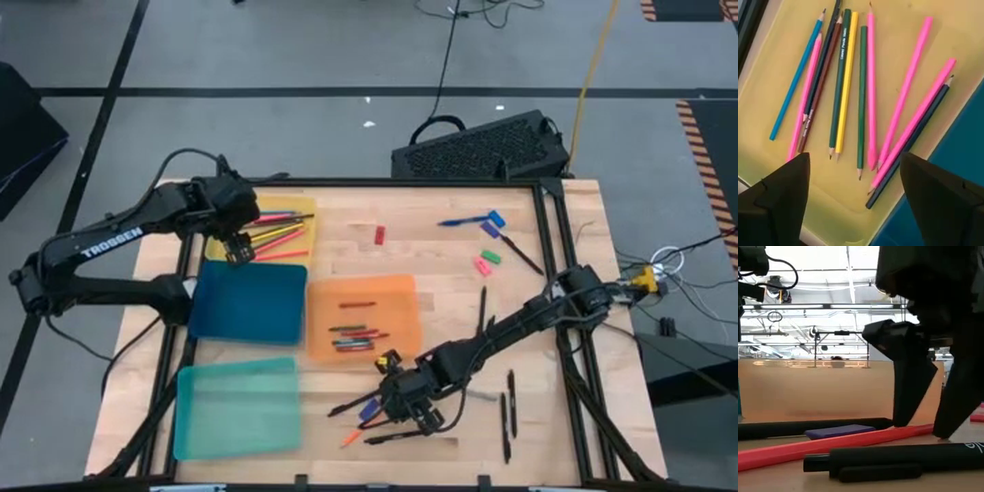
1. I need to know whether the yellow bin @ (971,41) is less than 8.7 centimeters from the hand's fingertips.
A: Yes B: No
B: No
